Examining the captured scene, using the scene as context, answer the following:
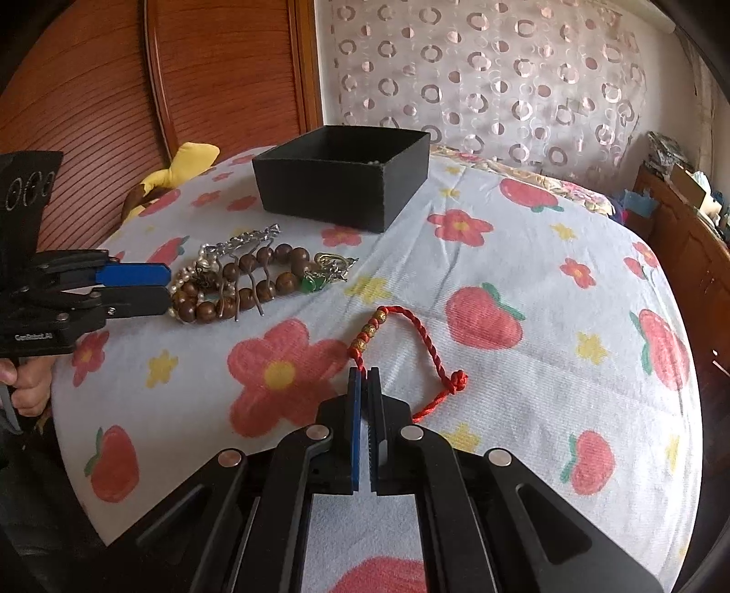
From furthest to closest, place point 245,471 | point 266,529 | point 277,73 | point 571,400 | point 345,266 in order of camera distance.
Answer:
1. point 277,73
2. point 345,266
3. point 571,400
4. point 245,471
5. point 266,529

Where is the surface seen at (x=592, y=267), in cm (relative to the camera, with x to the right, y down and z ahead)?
(19.9, -3.5, 18.3)

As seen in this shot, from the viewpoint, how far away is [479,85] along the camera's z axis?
4.329 ft

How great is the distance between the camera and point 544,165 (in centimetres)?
149.3

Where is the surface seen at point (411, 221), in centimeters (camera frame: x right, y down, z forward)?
(4.0, -7.3, 22.7)

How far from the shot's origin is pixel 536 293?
0.166 meters

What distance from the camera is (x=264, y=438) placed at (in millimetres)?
113

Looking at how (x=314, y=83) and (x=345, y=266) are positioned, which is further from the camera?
(x=314, y=83)

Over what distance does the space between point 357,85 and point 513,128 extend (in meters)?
1.203

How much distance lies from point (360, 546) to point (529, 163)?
218.2 cm

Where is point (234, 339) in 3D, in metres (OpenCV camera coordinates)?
(-0.075, 0.019, 0.151)

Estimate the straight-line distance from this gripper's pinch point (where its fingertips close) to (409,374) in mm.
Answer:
22

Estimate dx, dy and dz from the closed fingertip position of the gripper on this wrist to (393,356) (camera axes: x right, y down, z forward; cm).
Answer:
(1.4, -1.2, 1.1)

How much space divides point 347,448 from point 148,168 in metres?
1.002

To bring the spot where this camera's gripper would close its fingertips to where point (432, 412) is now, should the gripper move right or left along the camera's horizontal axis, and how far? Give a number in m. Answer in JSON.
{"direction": "right", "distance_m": 0.030}

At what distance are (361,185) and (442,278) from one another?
8.8 centimetres

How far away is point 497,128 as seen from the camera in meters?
1.488

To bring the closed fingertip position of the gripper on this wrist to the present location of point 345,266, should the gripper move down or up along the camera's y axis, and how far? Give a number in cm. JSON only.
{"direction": "up", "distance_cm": 6.3}

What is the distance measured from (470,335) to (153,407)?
185 millimetres

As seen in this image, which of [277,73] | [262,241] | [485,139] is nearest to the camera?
[262,241]

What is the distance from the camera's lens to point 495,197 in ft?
0.854

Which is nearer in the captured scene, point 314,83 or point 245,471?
point 245,471

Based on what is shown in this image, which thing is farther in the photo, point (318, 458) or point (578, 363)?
point (578, 363)

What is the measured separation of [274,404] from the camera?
0.408ft

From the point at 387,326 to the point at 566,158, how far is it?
6.923 feet

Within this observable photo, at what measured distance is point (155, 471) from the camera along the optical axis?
95mm

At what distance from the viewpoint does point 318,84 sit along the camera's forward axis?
1.716m
